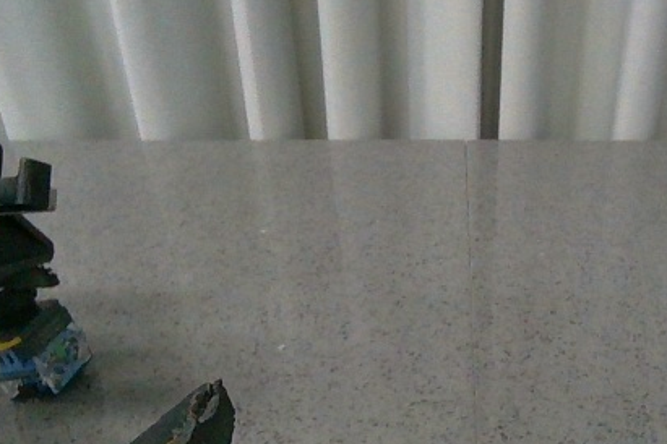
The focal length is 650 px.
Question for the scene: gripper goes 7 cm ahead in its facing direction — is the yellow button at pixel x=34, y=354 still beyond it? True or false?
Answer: true
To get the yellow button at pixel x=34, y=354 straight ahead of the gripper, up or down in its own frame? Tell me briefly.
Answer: The gripper should go down.
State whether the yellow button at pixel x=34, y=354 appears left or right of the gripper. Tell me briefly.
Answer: Left, judging by the image.
